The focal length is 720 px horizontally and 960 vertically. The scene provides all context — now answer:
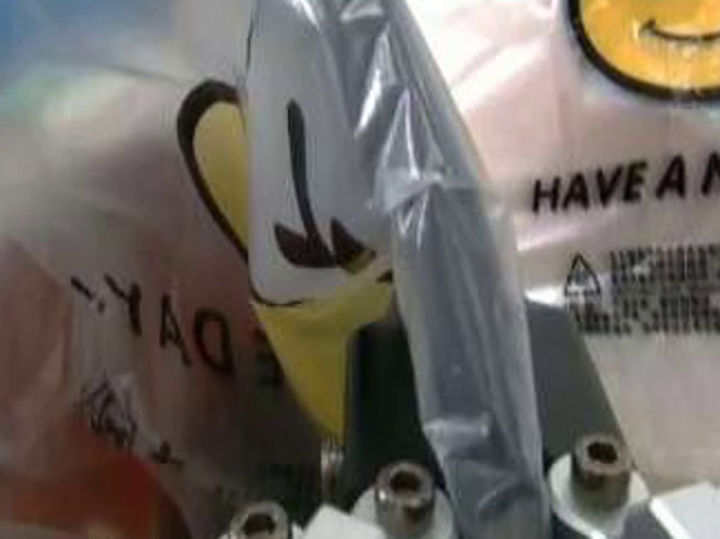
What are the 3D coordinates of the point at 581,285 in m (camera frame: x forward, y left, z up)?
(0.375, -0.117, -0.006)

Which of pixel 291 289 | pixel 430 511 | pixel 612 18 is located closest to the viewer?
pixel 430 511

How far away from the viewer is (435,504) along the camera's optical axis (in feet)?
0.303

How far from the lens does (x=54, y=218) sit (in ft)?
0.607

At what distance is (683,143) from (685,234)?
33mm

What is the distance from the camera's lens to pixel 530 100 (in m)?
0.369

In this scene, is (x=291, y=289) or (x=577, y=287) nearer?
(x=291, y=289)

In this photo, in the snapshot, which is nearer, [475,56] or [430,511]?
[430,511]

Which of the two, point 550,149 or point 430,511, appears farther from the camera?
point 550,149

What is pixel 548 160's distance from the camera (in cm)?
37.0

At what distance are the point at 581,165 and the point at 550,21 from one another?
0.056 m

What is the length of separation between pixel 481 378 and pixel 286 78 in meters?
0.046

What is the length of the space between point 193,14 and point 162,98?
0.023 meters

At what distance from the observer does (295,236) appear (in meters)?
0.124

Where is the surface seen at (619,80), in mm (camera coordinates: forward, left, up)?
(340, -124, 67)

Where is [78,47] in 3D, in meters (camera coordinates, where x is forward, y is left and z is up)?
(0.161, 0.063, 0.037)

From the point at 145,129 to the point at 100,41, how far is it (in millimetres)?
18

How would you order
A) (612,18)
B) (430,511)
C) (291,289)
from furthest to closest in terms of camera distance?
(612,18) → (291,289) → (430,511)

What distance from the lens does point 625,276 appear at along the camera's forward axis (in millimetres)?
361

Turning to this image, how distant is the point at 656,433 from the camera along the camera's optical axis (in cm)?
36.7

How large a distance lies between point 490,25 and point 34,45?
262mm

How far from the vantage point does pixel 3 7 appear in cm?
16.1

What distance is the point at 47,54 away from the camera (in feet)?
0.540
